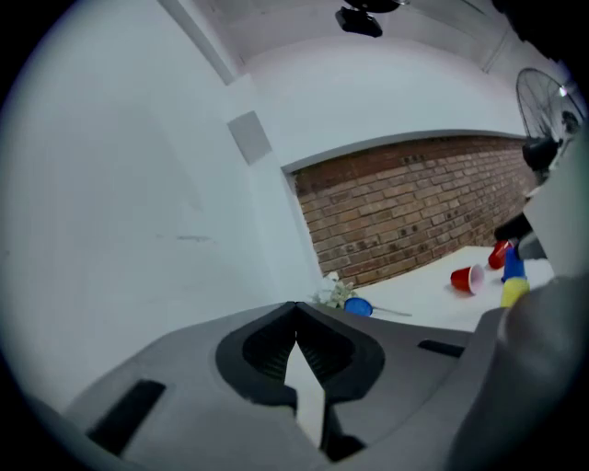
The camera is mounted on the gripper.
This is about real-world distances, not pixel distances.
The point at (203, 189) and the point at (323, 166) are 684 mm apart.
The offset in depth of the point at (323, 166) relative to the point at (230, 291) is 478 mm.
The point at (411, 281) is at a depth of 386 mm.
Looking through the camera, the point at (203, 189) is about 325 mm away.
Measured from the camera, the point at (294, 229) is 589 mm away.
